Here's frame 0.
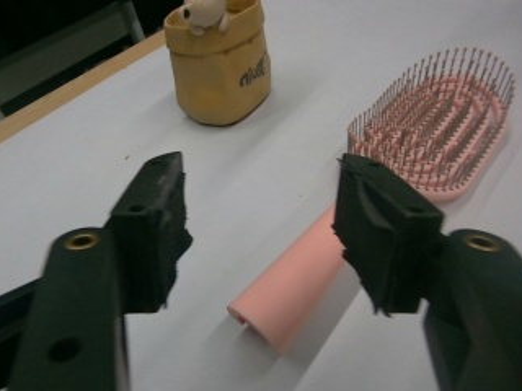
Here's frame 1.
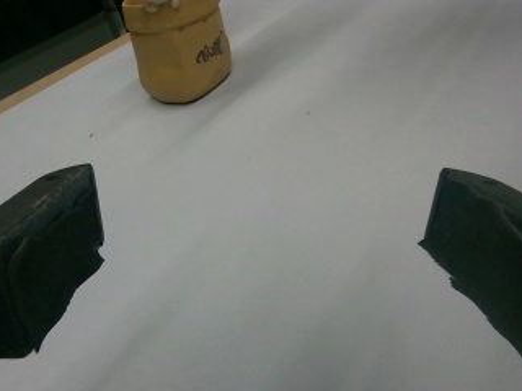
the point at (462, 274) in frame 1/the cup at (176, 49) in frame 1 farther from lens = the cup at (176, 49) in frame 1
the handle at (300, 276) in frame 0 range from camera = 15.5 cm
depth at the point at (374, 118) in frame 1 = 24.3 cm
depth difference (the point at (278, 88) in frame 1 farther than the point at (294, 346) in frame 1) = 14.9 cm
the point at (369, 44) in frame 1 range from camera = 32.1 cm
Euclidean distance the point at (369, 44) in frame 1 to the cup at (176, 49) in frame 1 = 17.1 cm
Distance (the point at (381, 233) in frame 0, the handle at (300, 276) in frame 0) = 7.9 cm
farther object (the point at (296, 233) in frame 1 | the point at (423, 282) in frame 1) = the point at (296, 233) in frame 1
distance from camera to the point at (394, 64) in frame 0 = 31.7 cm
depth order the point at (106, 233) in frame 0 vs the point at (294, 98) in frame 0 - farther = the point at (294, 98) in frame 0
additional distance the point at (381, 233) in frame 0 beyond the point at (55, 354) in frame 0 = 3.1 cm
